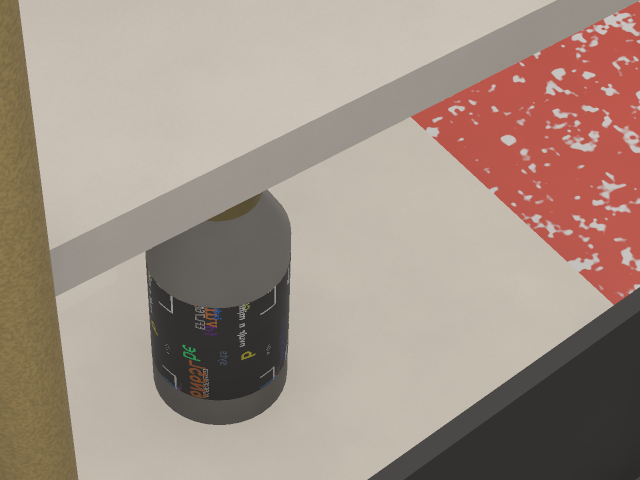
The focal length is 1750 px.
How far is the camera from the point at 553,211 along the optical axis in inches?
28.78

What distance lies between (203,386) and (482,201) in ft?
0.52

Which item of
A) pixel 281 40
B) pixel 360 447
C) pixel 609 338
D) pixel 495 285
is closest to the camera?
pixel 281 40

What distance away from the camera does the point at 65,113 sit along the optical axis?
41.3cm

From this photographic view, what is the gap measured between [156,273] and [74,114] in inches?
7.04

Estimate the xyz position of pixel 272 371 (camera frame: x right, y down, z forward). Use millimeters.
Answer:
(-17, 47, 625)

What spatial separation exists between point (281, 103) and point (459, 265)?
0.28 m

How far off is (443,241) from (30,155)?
36.6cm

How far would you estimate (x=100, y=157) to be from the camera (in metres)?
0.40

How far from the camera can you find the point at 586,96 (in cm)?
77.8

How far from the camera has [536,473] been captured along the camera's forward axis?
0.56m

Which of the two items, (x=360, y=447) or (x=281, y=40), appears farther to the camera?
(x=360, y=447)

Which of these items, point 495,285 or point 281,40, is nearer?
point 281,40

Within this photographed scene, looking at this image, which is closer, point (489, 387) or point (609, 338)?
point (609, 338)

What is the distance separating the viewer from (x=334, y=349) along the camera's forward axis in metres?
0.66

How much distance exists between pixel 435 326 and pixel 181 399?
0.342 feet

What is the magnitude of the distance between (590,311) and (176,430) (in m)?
0.17

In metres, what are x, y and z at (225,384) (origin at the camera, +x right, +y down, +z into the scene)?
(-0.033, 0.051, 0.615)

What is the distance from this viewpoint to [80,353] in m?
0.65

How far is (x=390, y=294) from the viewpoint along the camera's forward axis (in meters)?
0.68

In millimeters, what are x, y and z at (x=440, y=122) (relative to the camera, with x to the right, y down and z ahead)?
(53, -51, 764)

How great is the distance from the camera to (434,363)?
0.66 metres

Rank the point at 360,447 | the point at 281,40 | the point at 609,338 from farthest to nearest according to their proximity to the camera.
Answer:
1. the point at 360,447
2. the point at 609,338
3. the point at 281,40
